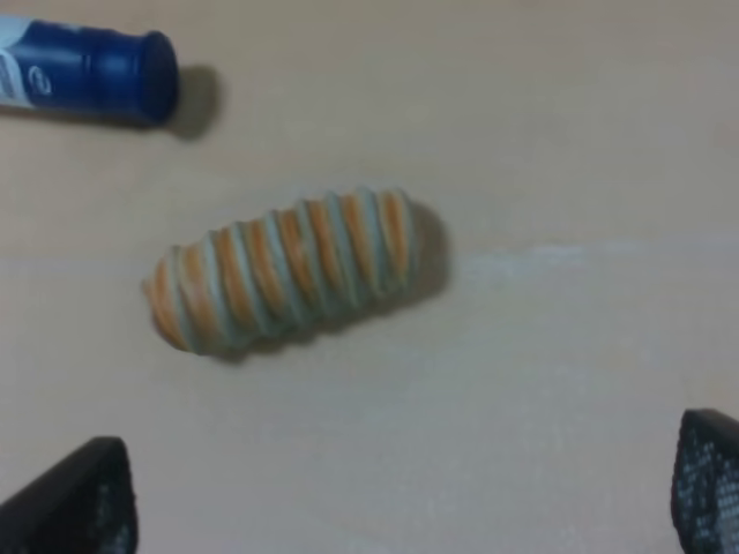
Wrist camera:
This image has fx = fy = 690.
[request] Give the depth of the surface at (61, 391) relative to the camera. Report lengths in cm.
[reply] Roughly 40.2 cm from the viewpoint.
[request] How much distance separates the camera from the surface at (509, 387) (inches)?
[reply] About 14.8 in.
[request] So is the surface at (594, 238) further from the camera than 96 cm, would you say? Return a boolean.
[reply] false
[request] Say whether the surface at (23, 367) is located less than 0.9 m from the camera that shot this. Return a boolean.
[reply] true
